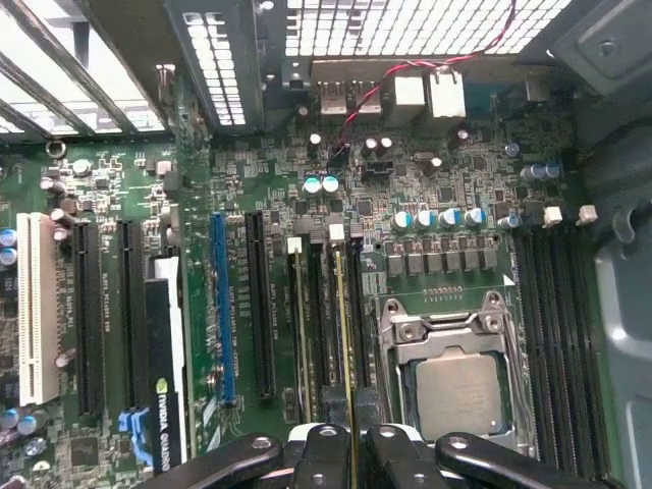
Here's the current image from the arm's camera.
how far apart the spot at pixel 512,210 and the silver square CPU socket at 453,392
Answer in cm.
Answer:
10.4cm
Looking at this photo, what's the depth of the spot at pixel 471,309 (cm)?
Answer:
21.5cm
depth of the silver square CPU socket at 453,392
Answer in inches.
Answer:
8.0in
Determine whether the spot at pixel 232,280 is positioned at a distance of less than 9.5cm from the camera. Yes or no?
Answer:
no
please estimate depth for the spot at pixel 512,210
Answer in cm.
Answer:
22.3cm
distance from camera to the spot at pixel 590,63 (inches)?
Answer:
6.9in
